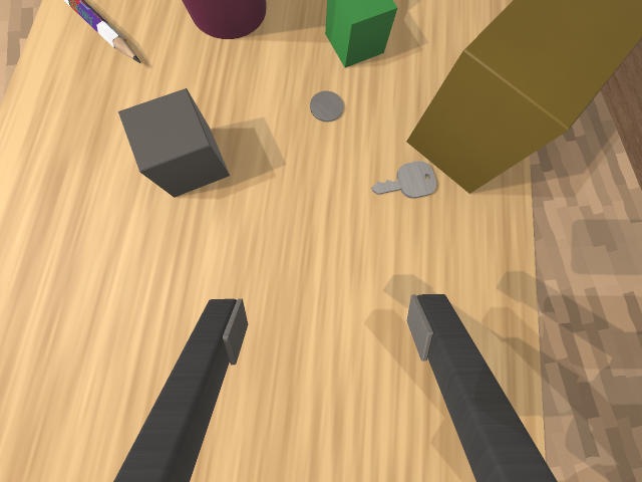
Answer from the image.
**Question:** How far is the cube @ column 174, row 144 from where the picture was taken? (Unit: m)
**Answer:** Roughly 0.144 m from the viewpoint.

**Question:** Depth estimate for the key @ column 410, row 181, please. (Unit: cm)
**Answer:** The camera is 18.4 cm from the key @ column 410, row 181.

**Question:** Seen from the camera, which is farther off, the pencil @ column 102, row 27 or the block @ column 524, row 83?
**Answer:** The pencil is further.

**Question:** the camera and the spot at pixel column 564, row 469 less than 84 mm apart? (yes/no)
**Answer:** No

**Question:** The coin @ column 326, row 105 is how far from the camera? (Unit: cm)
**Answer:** Roughly 19.4 cm.

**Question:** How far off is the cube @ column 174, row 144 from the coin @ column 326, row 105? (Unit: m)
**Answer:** They're about 0.105 m apart.

